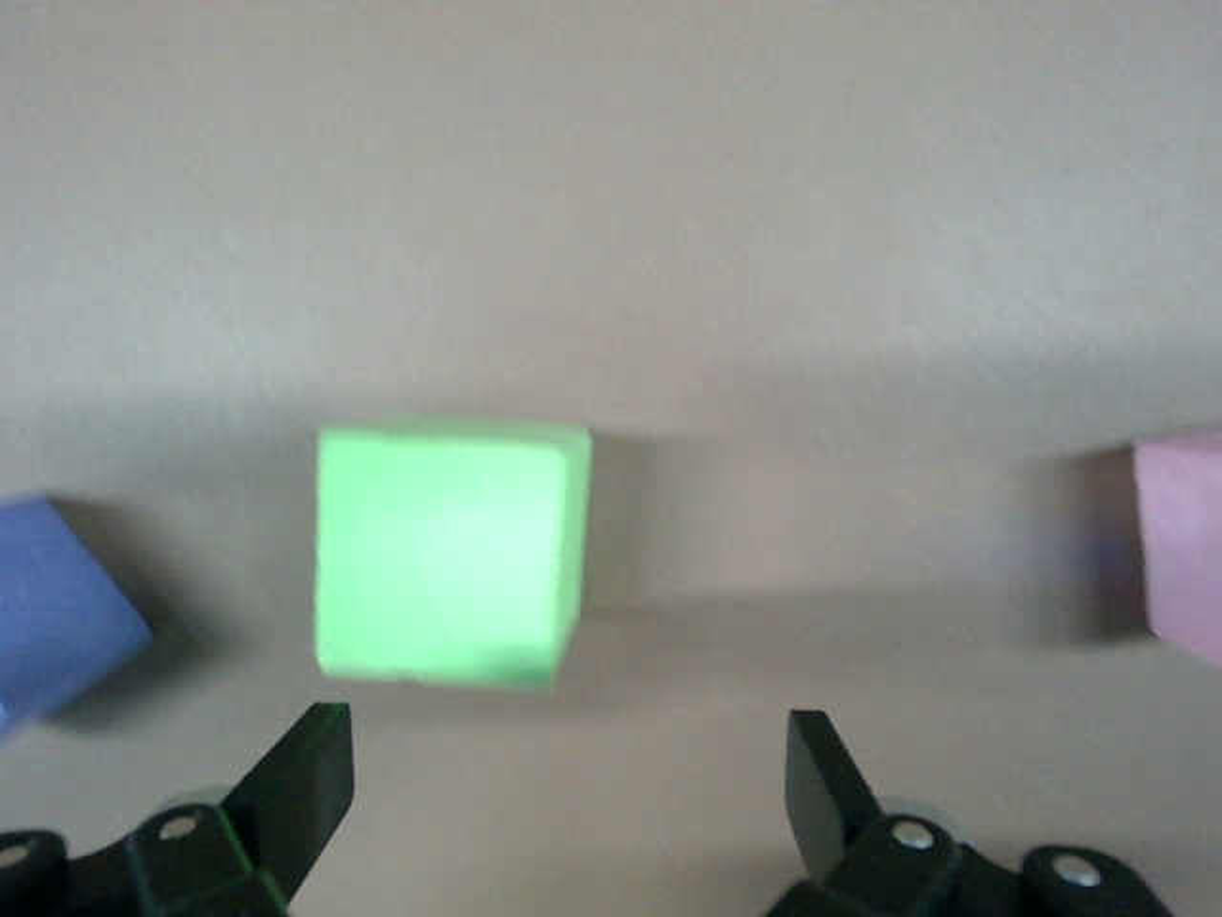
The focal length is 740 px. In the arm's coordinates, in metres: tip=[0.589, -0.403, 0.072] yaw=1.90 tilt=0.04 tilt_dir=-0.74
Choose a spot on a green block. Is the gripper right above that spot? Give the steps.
Green block: pixel (451, 520)
Spot straight below the gripper: (594, 632)
Gap right in the picture: about -0.029 m
Gap up in the picture: about 0.048 m
Picture right, in the arm's axes = (cos(yaw), sin(yaw)) = (cos(1.90), sin(1.90)) = (-0.323, 0.946)
Picture up, in the arm's axes = (-sin(yaw), cos(yaw)) = (-0.946, -0.323)
Move = gap right * picture right + gap up * picture up = -0.029 * (-0.323, 0.946) + 0.048 * (-0.946, -0.323) = (-0.036, -0.043) m
Target = tip + move = (0.589, -0.403) + (-0.036, -0.043) = (0.553, -0.446) m
Length of the move = sqrt((-0.036)^2 + (-0.043)^2) = 0.056 m
Lined up (within 0.02 m)? 0.056 >= 0.02, so no
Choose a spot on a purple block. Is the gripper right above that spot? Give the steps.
Purple block: pixel (1177, 469)
Spot straight below the gripper: (594, 632)
Gap right in the picture: about 0.167 m
Gap up in the picture: about 0.054 m
Picture right, in the arm's axes = (cos(yaw), sin(yaw)) = (cos(1.90), sin(1.90)) = (-0.323, 0.946)
Picture up, in the arm's axes = (-sin(yaw), cos(yaw)) = (-0.946, -0.323)
Move = gap right * picture right + gap up * picture up = 0.167 * (-0.323, 0.946) + 0.054 * (-0.946, -0.323) = (-0.105, 0.141) m
Target = tip + move = (0.589, -0.403) + (-0.105, 0.141) = (0.484, -0.262) m
Length of the move = sqrt((-0.105)^2 + 0.141^2) = 0.176 m
Lined up (within 0.02 m)? 0.176 >= 0.02, so no
